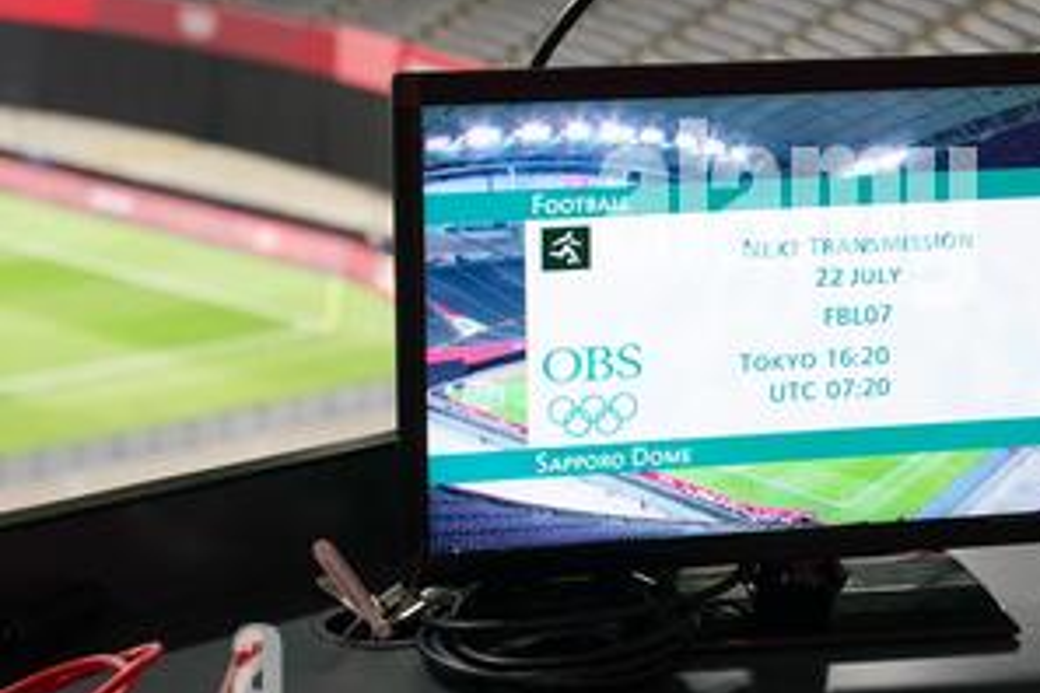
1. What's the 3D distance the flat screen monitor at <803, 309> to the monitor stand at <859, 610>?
Roughly 0.7 feet.
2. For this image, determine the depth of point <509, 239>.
Roughly 7.7 feet.
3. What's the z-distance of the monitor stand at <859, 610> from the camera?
Roughly 8.1 feet.
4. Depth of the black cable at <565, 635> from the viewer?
Roughly 7.8 feet.
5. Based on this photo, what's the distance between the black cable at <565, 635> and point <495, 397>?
Roughly 0.5 feet.
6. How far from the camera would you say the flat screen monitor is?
Roughly 7.9 feet.
